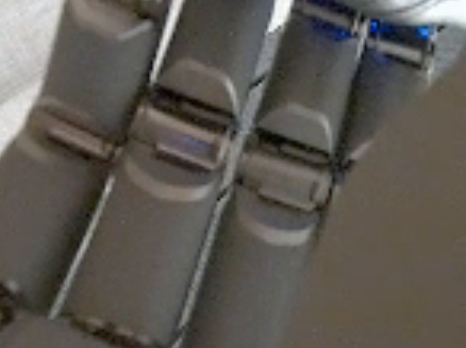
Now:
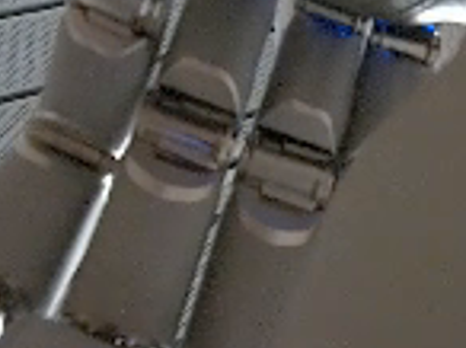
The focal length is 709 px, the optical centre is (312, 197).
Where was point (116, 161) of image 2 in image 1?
moved
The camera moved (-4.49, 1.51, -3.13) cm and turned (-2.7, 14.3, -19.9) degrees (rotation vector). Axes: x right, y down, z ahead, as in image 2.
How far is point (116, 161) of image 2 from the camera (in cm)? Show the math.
Match in image 1: it moved, so can't triangulate
Depth by eye ≈ 10.9 cm
